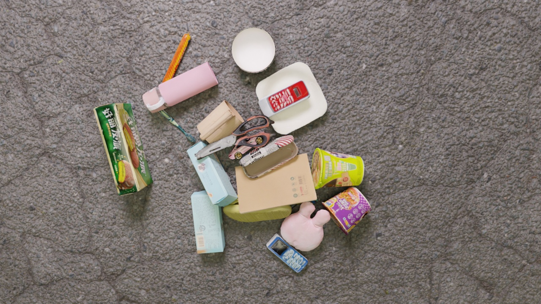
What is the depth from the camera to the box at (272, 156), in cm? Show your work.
Edges: (243, 170), (295, 143)
True size parallel to the image plane ≈ 16.0 cm
Size in pixels = √((295 - 243)² + (170 - 143)²) = 59 px
Focal length ≈ 390 px
Distance = focal length × true size / size in pixels = 390 × 16.0 / 59 = 105.8 cm
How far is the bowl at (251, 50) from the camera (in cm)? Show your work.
Edges: (253, 27), (253, 73)
True size parallel to the image plane ≈ 12.1 cm
Size in pixels = 73 - 27 = 46 px
Distance = focal length × true size / size in pixels = 390 × 12.1 / 46 = 102.6 cm
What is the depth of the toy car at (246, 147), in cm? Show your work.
Edges: (228, 156), (269, 133)
True size parallel to the image plane ≈ 12.9 cm
Size in pixels = √((269 - 228)² + (156 - 133)²) = 47 px
Distance = focal length × true size / size in pixels = 390 × 12.9 / 47 = 107.0 cm
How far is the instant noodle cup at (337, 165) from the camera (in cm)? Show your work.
Edges: (310, 168), (364, 168)
True size parallel to the image plane ≈ 14.4 cm
Size in pixels = 364 - 310 = 54 px
Distance = focal length × true size / size in pixels = 390 × 14.4 / 54 = 104.0 cm
